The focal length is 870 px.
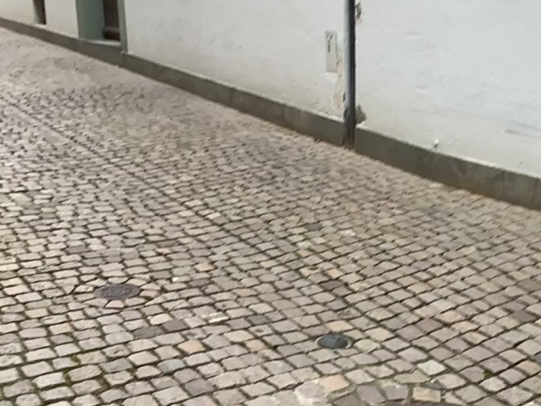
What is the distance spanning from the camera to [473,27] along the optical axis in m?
4.83

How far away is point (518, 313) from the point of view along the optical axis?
349 centimetres

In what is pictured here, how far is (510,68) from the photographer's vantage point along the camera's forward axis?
466 cm

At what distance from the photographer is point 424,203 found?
4841 mm

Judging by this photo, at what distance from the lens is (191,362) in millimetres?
3153

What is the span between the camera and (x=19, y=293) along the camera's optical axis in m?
3.74

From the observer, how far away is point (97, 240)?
174 inches

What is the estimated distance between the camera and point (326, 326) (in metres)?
3.48

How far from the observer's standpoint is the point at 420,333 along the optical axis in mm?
3383

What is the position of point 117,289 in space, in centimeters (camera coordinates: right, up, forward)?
(-65, -37, 381)
